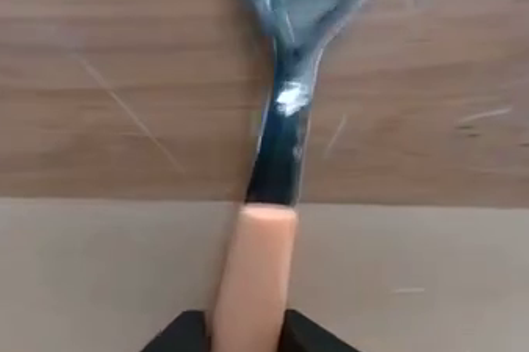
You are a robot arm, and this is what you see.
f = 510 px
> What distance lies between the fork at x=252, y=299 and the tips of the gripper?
Something like 1.3 cm.
